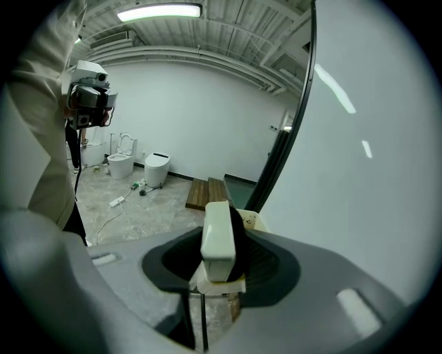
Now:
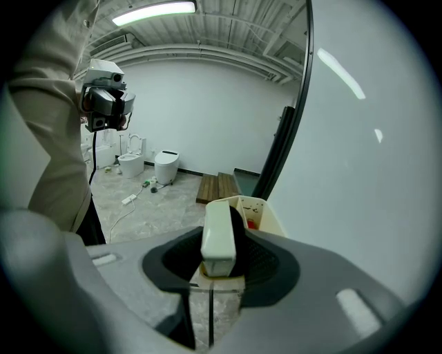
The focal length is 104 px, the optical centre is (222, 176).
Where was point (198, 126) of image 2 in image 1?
[191, 130]
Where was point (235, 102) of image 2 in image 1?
[229, 109]
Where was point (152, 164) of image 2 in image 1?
[142, 166]
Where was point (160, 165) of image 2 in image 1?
[150, 168]
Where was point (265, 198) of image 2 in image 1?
[258, 210]
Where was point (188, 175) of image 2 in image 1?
[178, 179]
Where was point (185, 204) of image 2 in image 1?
[174, 208]
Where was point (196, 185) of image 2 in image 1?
[186, 190]
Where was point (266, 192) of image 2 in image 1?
[260, 203]
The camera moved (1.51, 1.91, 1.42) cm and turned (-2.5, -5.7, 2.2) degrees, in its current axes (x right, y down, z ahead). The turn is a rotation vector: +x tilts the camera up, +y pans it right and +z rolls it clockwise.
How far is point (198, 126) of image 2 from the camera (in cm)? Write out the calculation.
In image 1: (191, 130)
Lens distortion: small
With the camera's turn undone = (191, 130) rotated by (2.5, 5.7, -2.2) degrees = (200, 127)
Disparity in x = 200 - 198 = 2 px, too small to triangulate
Estimated depth: about 203.1 cm
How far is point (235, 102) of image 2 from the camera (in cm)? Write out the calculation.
In image 1: (229, 109)
Lens distortion: too large to triangulate
Estimated depth: about 186.2 cm
